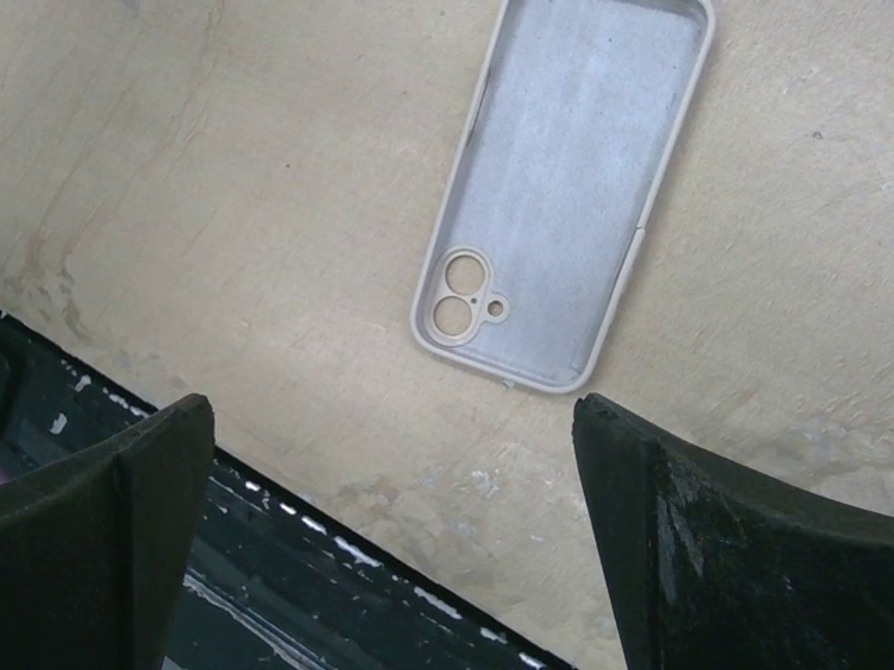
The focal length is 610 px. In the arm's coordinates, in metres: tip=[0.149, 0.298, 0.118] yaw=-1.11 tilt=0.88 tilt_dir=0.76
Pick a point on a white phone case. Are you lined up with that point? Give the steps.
White phone case: pixel (591, 69)
Going straight down, the gripper lands at: (481, 365)
Offset right in the image ~ 0.041 m
Offset up in the image ~ 0.114 m
Image right, in the arm's axes = (cos(yaw), sin(yaw)) = (cos(-1.11), sin(-1.11)) = (0.445, -0.896)
Image up, in the arm's axes = (-sin(yaw), cos(yaw)) = (0.896, 0.445)
Move = offset right * image right + offset up * image up = 0.041 * (0.445, -0.896) + 0.114 * (0.896, 0.445) = (0.120, 0.014) m
New position = tip + move = (0.149, 0.298) + (0.120, 0.014) = (0.269, 0.312) m
Distance to move = sqrt(0.120**2 + 0.014**2) = 0.121 m
Lined up (within 0.02 m)? 0.121 >= 0.02, so no
